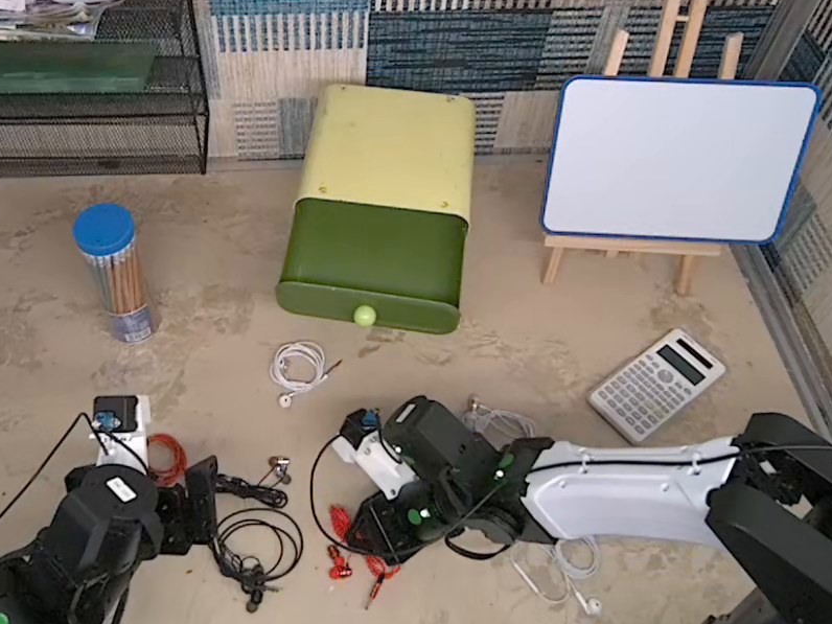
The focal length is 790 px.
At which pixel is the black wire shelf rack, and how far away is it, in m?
(106, 74), 0.955 m
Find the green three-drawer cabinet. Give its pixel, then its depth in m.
(377, 231), 0.916 m
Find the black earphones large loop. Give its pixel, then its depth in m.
(253, 547), 0.867 m
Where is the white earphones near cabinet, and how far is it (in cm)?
(297, 365), 100.4 cm
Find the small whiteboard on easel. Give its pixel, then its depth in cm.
(685, 162), 95.6 cm
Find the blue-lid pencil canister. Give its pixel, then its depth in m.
(106, 233), 0.890 m
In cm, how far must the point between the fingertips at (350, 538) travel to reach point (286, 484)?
9.5
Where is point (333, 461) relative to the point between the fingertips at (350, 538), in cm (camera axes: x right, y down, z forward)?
-1.9, -9.3, -3.1
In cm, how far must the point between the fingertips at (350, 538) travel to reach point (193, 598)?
17.7
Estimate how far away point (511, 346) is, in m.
1.025
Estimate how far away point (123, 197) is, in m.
1.200
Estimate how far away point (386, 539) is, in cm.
76.7
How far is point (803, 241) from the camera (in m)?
1.073
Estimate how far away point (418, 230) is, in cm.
91.1
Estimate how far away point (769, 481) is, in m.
0.517
